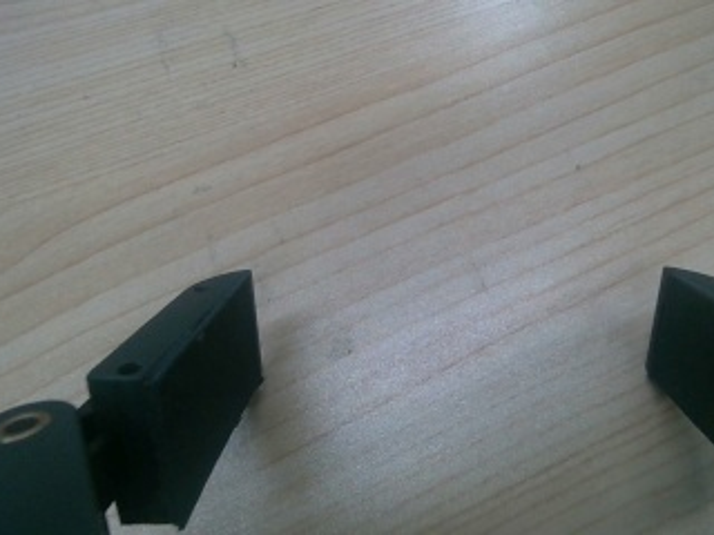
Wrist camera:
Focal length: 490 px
Estimate how far point (x=271, y=464) lies from point (x=137, y=166) in the physical scene. [centimeters] A rough figure will do. Tell me briefly. Just about 9 centimeters.
How far into the scene is point (x=244, y=495), counting from the camera? [centimeters] A rough figure will do. Tell me briefly. About 10 centimeters from the camera.
whats closer to the camera point (x=599, y=473) or point (x=30, y=310)
Tell me briefly. Should be point (x=599, y=473).
For this image, is point (x=137, y=166) less than 30 centimeters away from the camera? Write 1 for yes and 0 for no. 1
What's the range from the camera to point (x=228, y=212)? [centimeters] A rough figure will do. Tell me briefly. It's roughly 13 centimeters from the lens.
Checking: how far is point (x=271, y=464) from my camera right now? [centimeters] A rough figure will do. Tell me briefly. The camera is 10 centimeters from point (x=271, y=464).
